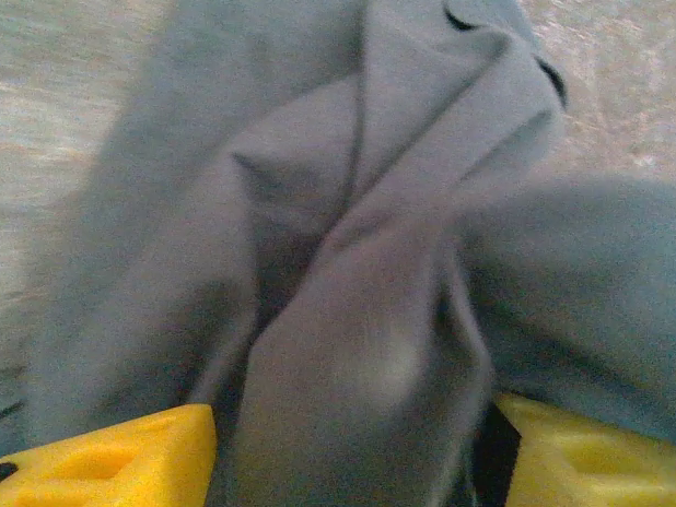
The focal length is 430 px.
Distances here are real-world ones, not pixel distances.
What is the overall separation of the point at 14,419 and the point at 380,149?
139 mm

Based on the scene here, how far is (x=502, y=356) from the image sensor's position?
0.089 m

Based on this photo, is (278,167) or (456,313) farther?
(278,167)

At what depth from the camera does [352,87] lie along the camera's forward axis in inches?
6.23

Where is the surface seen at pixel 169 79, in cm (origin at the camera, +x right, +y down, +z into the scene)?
(-5.5, -5.7, 14.0)

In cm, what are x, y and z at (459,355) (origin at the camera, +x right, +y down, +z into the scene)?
(2.4, 2.0, 8.4)

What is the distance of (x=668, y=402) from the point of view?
7.5cm

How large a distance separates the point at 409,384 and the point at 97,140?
11.7 cm

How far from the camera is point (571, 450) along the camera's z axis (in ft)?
0.222

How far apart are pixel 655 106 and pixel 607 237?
12.01 inches

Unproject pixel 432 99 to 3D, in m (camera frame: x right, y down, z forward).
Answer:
(0.034, -0.056, 0.156)

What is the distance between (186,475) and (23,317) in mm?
82

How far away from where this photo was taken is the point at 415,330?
0.086 meters

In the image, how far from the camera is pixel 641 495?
56 millimetres

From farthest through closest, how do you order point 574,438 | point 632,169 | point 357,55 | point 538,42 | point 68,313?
point 632,169, point 538,42, point 357,55, point 68,313, point 574,438

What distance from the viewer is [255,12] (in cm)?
15.1

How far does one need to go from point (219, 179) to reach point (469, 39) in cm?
11.7

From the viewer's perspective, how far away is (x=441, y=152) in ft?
0.446

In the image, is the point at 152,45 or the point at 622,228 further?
the point at 152,45

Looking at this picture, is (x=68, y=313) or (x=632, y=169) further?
(x=632, y=169)

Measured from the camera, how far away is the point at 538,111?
14.7 cm

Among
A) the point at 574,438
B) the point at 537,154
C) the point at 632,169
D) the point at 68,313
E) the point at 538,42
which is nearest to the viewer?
the point at 574,438
